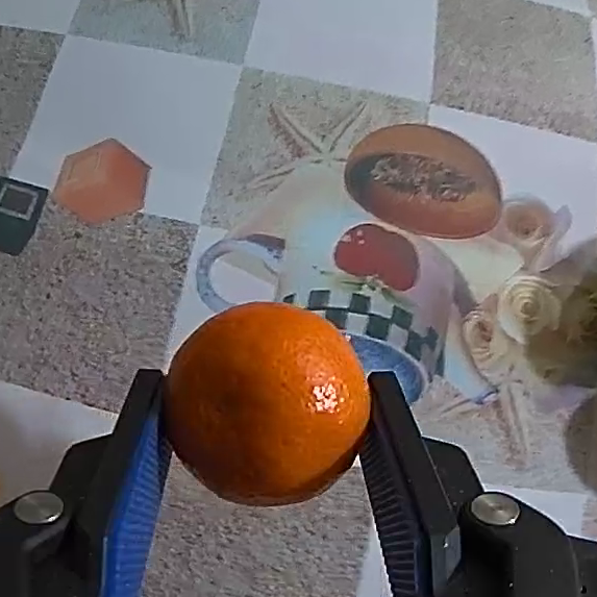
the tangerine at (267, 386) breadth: 1.4 inches
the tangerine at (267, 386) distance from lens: 3.9 inches
